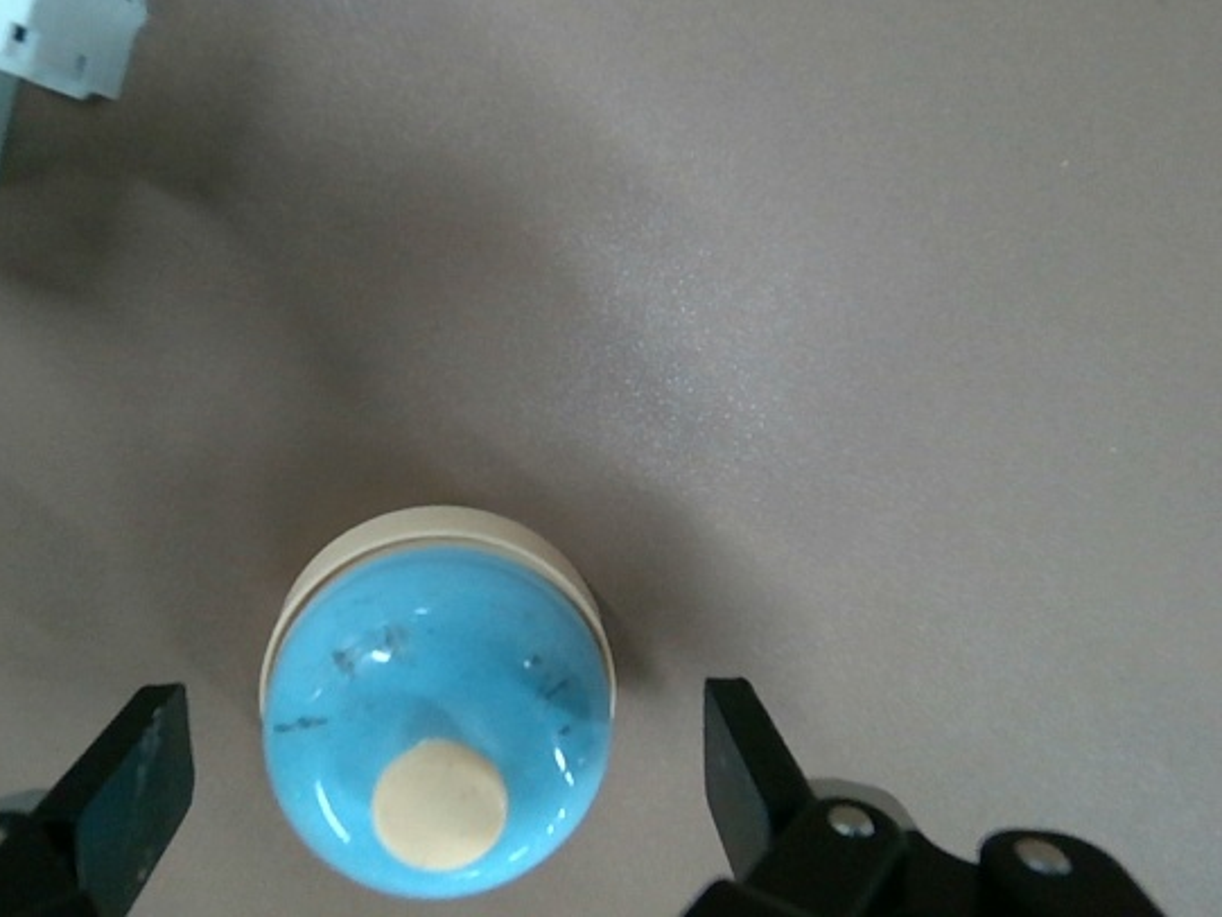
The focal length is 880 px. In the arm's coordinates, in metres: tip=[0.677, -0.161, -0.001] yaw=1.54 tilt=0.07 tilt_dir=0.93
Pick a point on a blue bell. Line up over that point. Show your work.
Blue bell: at (441, 732)
Going straight down, the gripper lands at: (446, 696)
Error right in the image ≈ 0.000 m
Error up in the image ≈ 0.014 m (as if seen from straight overhead; perspective puts the point's pixel below the landing spot)
Image right, in the arm's axes = (cos(yaw), sin(yaw)) = (cos(1.54), sin(1.54)) = (0.031, 1.000)
Image up, in the arm's axes = (-sin(yaw), cos(yaw)) = (-1.000, 0.031)
Move = error right × image right + error up × image up = 0.000 × (0.031, 1.000) + 0.014 × (-1.000, 0.031) = (-0.014, 0.000) m
Goal = tip + move = (0.677, -0.161) + (-0.014, 0.000) = (0.663, -0.161) m
Distance to move = √((-0.014)² + 0.000²) = 0.014 m
Lined up to begin with (within 0.02 m)? 0.014 < 0.02, so yes
